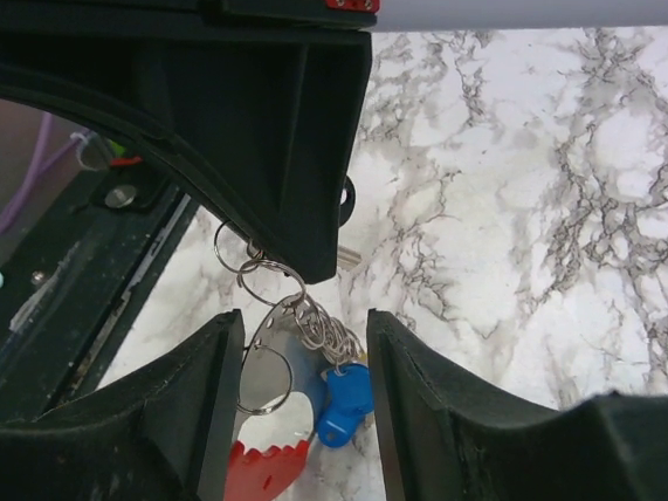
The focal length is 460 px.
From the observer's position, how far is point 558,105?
43.4 centimetres

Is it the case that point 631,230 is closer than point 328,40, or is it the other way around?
point 328,40

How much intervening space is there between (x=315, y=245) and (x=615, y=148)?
13.64 inches

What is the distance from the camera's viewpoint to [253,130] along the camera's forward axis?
0.127 m

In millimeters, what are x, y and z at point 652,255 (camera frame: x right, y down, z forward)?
(218, 4, 317)

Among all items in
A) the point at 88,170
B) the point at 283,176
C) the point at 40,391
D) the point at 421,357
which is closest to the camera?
the point at 421,357

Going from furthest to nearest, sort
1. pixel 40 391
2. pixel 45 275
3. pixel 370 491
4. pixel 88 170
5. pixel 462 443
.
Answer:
pixel 88 170 → pixel 45 275 → pixel 40 391 → pixel 370 491 → pixel 462 443

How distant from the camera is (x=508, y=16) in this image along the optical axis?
579mm

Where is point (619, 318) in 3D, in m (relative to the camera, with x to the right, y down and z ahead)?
(0.180, 0.043, 0.290)

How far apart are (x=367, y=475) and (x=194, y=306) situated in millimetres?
175

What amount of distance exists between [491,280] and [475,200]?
3.08 inches

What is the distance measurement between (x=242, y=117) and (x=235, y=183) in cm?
1.8

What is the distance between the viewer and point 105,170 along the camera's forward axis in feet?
1.517

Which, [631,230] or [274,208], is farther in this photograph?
[631,230]

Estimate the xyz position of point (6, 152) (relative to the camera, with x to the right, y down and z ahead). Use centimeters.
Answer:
(-37.7, -11.3, 51.5)

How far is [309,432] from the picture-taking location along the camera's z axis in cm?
26.8

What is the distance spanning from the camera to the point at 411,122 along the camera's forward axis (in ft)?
1.472

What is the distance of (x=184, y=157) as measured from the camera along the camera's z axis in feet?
0.358

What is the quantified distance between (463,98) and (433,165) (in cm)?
10.3

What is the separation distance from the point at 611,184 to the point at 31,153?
1.901 ft

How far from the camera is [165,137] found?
4.04 inches

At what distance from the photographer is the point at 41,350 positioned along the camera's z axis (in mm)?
336

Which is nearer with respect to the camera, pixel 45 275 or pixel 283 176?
pixel 283 176
